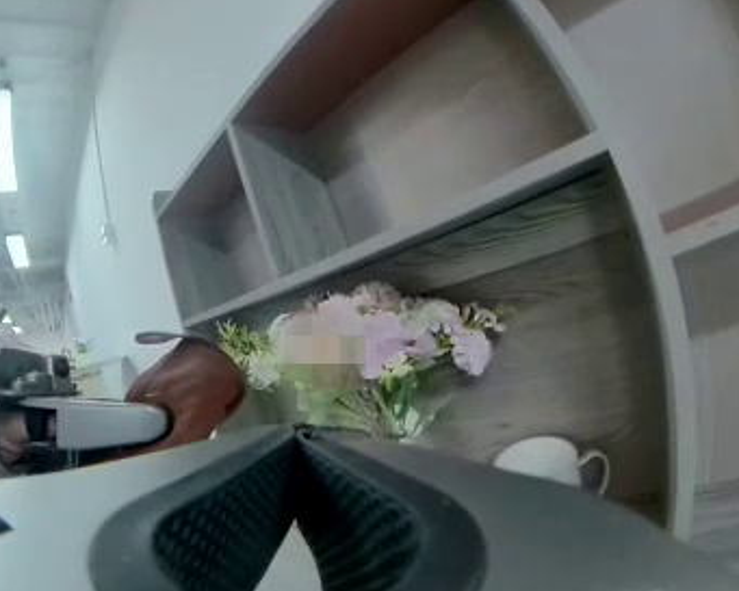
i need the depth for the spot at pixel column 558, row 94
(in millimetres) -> The camera is 264 millimetres from the spot at pixel column 558, row 94.
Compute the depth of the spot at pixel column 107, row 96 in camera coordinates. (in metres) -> The camera is 1.074 metres from the spot at pixel column 107, row 96.
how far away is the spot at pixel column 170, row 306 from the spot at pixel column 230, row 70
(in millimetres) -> About 731 millimetres apart.
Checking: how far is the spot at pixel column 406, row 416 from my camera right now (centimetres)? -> 37.2 centimetres or so.
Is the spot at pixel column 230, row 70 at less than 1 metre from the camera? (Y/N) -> Y
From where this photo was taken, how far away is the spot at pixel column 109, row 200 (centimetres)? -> I'd estimate 121.0 centimetres.
